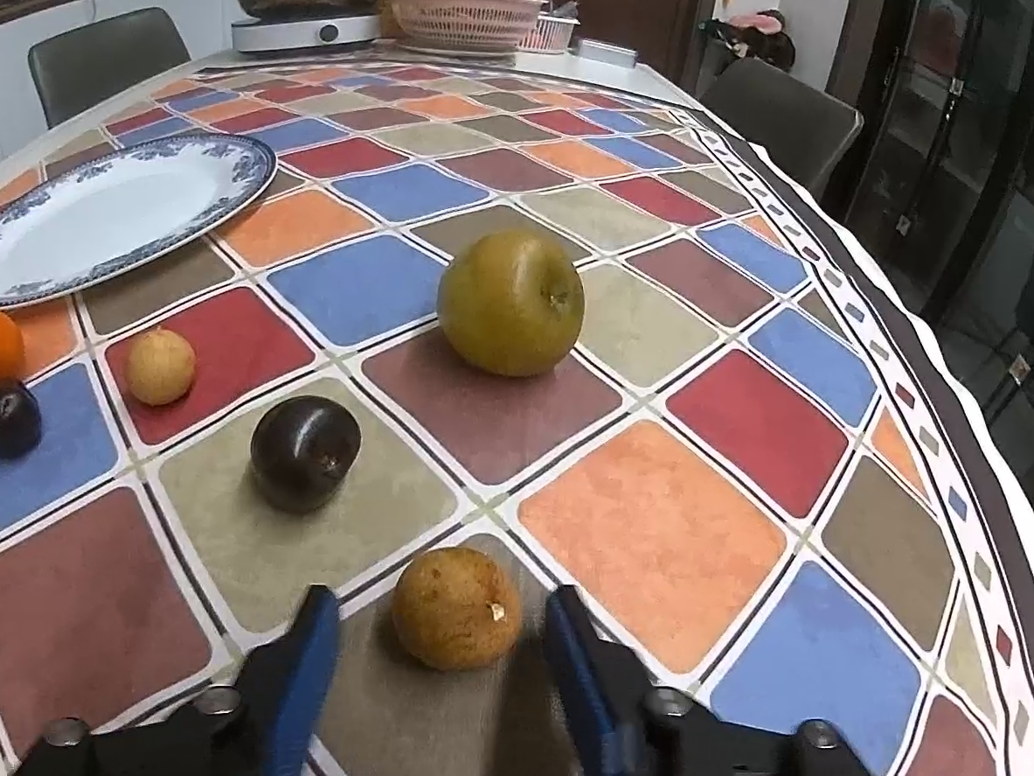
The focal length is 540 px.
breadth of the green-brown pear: 0.05m
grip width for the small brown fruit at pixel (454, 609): 0.03m
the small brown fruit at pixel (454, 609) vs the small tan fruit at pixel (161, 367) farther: the small tan fruit
